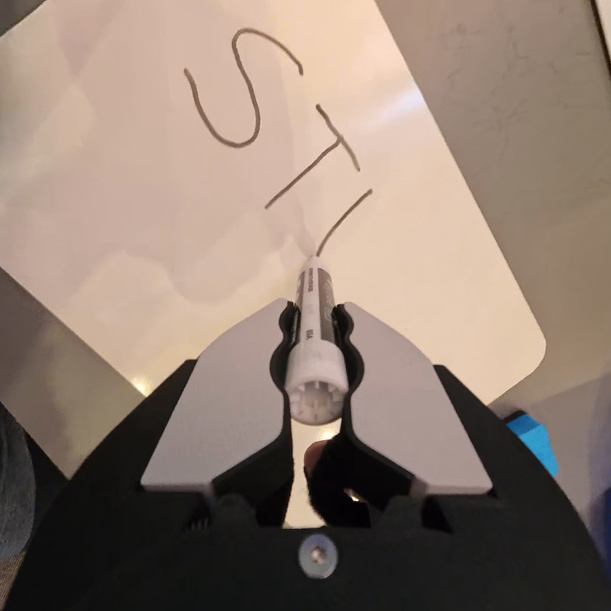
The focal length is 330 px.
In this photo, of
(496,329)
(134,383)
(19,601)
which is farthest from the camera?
(496,329)

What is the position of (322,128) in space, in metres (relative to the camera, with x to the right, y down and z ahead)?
(0.010, -0.093, 0.181)

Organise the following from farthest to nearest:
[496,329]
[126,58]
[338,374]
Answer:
[496,329]
[126,58]
[338,374]

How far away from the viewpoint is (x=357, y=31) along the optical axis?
0.572ft

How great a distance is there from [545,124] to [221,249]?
203 millimetres

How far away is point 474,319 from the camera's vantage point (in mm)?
216

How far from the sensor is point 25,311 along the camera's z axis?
182 millimetres

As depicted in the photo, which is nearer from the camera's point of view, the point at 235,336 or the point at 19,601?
the point at 19,601

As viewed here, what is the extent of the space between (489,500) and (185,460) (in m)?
0.06

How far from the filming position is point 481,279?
0.693 ft

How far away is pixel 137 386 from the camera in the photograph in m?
0.20

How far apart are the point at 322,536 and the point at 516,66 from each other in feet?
0.81

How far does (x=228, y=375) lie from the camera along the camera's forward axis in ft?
0.29

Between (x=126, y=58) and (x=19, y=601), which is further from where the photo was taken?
(x=126, y=58)

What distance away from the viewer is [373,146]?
0.19m

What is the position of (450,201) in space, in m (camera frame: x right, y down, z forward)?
(0.087, -0.061, 0.198)

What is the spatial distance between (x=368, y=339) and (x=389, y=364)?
1.3 centimetres

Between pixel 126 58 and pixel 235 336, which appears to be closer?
pixel 235 336

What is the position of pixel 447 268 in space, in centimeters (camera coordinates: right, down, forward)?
(9.0, -2.3, 20.7)

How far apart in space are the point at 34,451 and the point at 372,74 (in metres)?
0.38

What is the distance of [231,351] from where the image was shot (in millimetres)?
98

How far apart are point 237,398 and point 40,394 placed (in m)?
0.18

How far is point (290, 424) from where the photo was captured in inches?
2.92
